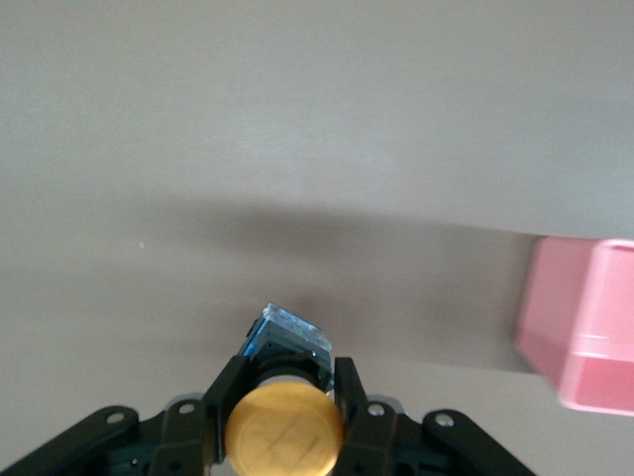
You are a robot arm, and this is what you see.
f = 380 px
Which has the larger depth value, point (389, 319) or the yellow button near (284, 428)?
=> Point (389, 319), it's more distant.
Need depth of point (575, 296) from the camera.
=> That's 23.7 centimeters.
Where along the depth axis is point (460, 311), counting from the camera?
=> That's 30.0 centimeters.
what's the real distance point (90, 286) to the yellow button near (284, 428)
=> It comes to 23.2 centimeters.
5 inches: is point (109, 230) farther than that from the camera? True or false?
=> True.
